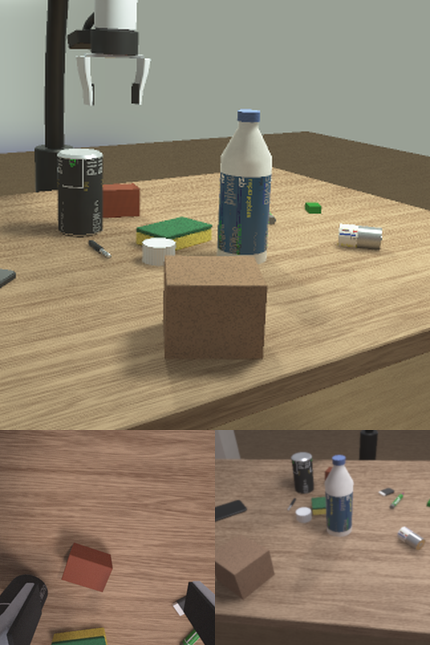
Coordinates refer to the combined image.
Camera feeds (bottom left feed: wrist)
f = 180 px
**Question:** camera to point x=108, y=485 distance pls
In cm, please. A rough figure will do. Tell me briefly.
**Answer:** The distance from the camera to point x=108, y=485 is 25 centimeters.

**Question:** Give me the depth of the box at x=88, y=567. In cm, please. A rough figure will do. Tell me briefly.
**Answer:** Measured from the camera, the box at x=88, y=567 is 24 centimeters away.

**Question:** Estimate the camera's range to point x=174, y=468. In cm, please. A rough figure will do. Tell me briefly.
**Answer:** The z-distance from the camera to point x=174, y=468 is 25 centimeters.

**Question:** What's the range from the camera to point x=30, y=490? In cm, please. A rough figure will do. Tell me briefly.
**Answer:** The estimated depth of point x=30, y=490 from the camera is 25 centimeters.

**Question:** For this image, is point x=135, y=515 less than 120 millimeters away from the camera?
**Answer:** no

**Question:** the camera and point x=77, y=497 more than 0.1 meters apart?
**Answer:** yes

